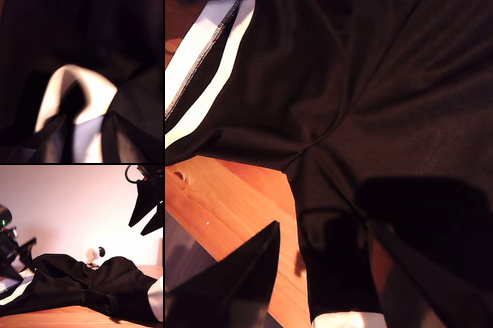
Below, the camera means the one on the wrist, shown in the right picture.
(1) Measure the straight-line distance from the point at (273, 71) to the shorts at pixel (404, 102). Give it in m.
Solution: 0.149
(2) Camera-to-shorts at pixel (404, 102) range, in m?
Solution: 0.278
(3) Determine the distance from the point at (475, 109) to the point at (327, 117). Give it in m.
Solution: 0.130
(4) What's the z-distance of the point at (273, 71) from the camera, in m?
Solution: 0.339
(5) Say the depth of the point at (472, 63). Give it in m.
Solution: 0.263
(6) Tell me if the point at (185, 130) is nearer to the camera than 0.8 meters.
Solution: Yes.
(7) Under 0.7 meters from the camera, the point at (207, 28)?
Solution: Yes.
